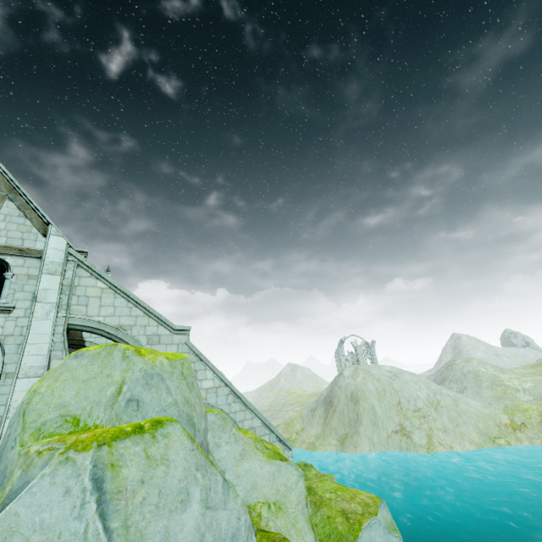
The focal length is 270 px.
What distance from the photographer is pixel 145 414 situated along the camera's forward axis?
16.0 ft

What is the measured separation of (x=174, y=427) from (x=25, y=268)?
9532mm

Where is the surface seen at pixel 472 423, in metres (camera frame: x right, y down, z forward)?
(21.20, 16.02, 28.56)

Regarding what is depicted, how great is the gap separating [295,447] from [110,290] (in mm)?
32609

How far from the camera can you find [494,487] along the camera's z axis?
22.8 meters

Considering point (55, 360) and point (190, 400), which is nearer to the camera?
point (190, 400)

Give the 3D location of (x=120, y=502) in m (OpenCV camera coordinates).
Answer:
(-1.74, 2.68, 3.14)

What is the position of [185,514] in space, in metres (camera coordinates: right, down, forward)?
(-1.12, 3.20, 3.56)

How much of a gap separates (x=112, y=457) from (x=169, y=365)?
2.54m

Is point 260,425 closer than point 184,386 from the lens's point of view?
No

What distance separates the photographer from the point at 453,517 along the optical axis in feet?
69.8

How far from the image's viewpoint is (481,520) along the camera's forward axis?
20.8 metres

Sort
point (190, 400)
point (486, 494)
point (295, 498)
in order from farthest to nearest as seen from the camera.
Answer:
1. point (486, 494)
2. point (295, 498)
3. point (190, 400)

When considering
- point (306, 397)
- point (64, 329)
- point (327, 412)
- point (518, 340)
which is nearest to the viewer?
point (64, 329)

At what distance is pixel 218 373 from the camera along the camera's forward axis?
1213cm

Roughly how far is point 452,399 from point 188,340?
33.1 metres

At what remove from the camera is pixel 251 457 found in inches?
360

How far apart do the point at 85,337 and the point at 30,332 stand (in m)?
5.31

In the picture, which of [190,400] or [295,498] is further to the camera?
[295,498]

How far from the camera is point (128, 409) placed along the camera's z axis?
15.6 ft

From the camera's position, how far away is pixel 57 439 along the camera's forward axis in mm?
3408

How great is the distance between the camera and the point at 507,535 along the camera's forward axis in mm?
19875

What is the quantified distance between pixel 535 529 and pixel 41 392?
3247 cm
